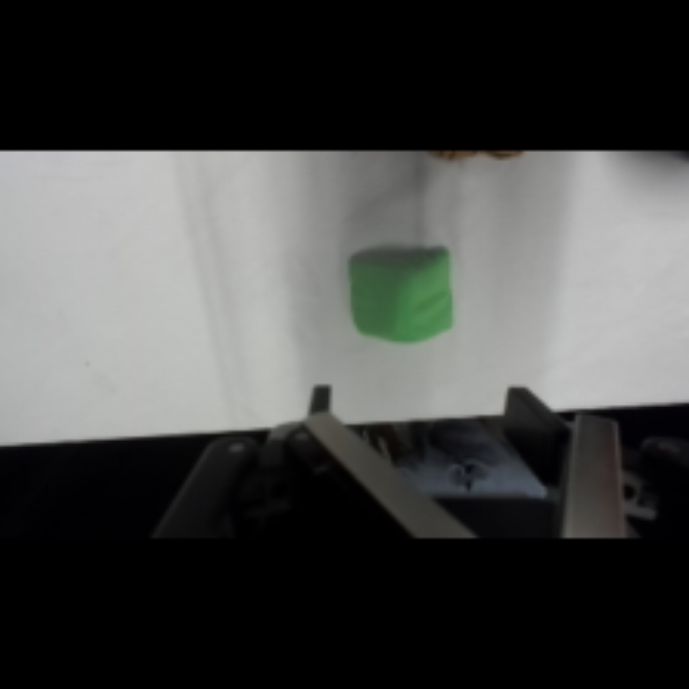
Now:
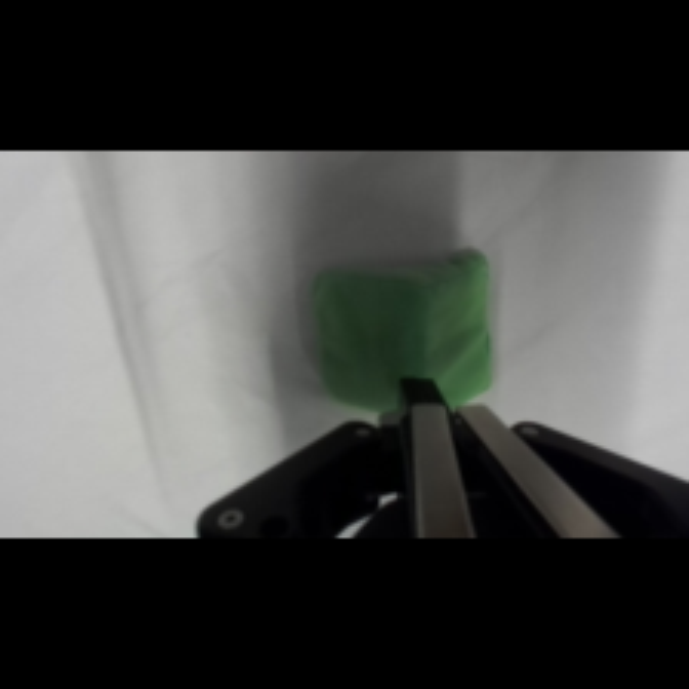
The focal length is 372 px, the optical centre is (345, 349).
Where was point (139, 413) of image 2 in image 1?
[247, 339]
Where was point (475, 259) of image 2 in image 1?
[441, 254]
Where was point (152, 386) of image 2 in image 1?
[254, 323]
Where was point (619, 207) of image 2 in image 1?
[530, 220]
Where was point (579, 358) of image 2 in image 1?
[508, 310]
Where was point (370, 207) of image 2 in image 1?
[382, 221]
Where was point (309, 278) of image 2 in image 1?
[346, 261]
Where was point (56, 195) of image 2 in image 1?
[209, 215]
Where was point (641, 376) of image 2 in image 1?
[547, 322]
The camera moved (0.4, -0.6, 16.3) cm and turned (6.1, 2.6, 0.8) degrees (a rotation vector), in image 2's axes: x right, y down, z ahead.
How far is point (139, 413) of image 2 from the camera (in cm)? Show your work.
Match in image 1: (247, 339)
Lens distortion: small
Corrected for the turn = (247, 339) rotated by (-6.1, -2.6, -0.8) degrees = (229, 380)
Disparity in x = 229 - 139 = 90 px
Pixels from centre = 229 - 345 = -116 px
Depth = (focal length * move right - pixels from centre * move ahead) / disparity = (372 * 0.4 - (-116) * 16.3) / 90 = (148.8 - (-1890.8)) / 90 = 2039.6 / 90 = 22.7 cm
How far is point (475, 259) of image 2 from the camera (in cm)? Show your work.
Match in image 1: (441, 254)
Lens distortion: small
Corrected for the turn = (441, 254) rotated by (-6.1, -2.6, -0.8) degrees = (420, 295)
Disparity in x = 420 - 475 = -55 px
Pixels from centre = 420 - 345 = 75 px
Depth = (focal length * move right - pixels from centre * move ahead) / disparity = (372 * 0.4 - 75 * 16.3) / (-55) = (148.8 - 1222.5) / (-55) = -1073.7 / (-55) = 19.5 cm
